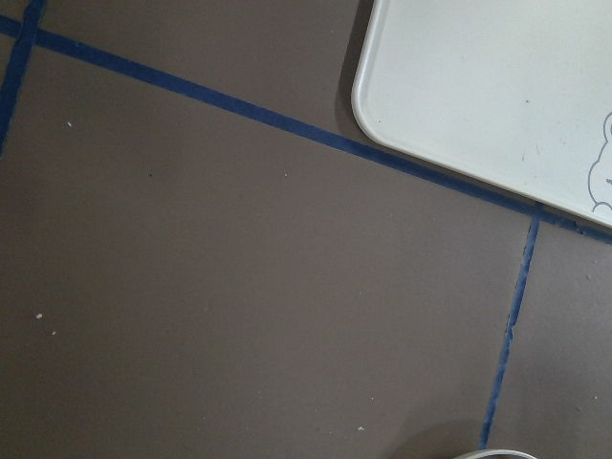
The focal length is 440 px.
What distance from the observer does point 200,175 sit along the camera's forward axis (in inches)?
11.29

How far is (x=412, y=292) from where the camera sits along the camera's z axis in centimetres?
34.7

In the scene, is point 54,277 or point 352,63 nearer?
point 54,277

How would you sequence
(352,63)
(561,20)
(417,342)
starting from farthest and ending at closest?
(561,20)
(417,342)
(352,63)

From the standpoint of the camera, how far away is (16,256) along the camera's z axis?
25.5cm

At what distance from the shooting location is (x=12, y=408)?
0.846 ft

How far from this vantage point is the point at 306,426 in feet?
1.06

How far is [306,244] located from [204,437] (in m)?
0.15

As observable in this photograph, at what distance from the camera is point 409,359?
35.0 centimetres

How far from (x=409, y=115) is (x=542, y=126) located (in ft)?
0.43

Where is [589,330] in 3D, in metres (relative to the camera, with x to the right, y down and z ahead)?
(0.267, 0.093, 0.417)

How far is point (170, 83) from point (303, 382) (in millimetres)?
221

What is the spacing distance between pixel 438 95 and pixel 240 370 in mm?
250

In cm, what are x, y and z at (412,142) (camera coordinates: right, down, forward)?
(8.0, -6.8, 33.5)

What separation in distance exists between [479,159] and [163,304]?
0.26m

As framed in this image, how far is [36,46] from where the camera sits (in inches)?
9.92

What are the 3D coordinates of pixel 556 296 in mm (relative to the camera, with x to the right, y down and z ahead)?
(225, 58, 400)

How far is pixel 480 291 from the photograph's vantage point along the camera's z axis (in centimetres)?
37.0

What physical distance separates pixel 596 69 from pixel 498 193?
155 mm

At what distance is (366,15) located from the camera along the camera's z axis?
32.0 cm

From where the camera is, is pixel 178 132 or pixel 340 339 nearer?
pixel 178 132

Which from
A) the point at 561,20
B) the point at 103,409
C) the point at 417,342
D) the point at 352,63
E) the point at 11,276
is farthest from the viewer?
the point at 561,20

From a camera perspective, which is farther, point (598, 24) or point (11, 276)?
point (598, 24)
